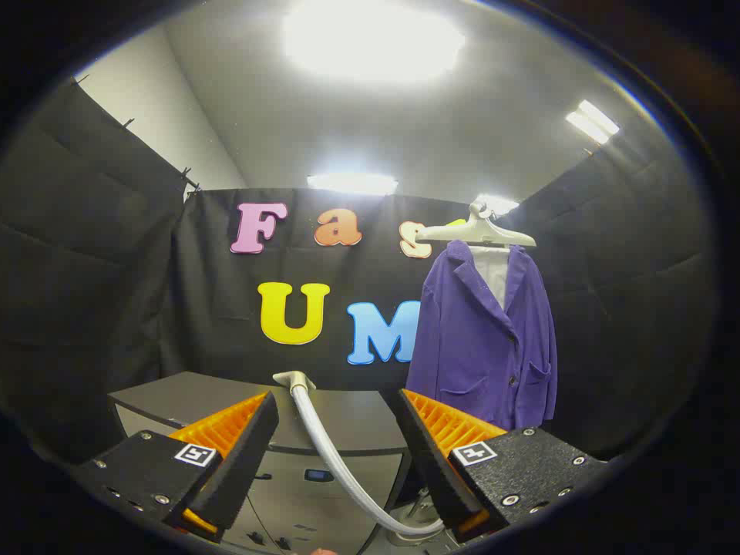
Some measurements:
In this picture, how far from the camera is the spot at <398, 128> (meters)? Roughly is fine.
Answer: 2.17 meters
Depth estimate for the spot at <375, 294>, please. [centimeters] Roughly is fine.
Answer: 114 centimeters
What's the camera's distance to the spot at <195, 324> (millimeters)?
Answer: 859 millimeters
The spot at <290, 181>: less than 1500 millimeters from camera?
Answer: no
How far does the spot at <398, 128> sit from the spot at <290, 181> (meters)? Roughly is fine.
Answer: 1.57 meters
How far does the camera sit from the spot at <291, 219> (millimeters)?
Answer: 1170 millimeters
